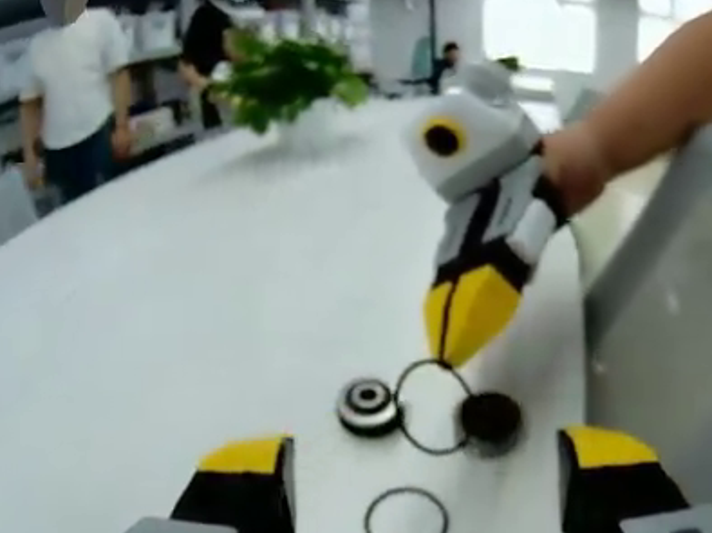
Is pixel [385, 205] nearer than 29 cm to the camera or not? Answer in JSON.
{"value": false}

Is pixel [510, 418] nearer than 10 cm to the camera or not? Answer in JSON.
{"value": false}

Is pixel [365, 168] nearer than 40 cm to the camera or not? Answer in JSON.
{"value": false}

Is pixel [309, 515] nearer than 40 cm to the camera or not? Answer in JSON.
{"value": true}

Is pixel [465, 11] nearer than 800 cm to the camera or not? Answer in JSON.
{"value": true}

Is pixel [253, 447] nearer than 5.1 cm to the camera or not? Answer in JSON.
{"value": false}

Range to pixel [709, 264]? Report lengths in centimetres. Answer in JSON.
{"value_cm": 18.5}

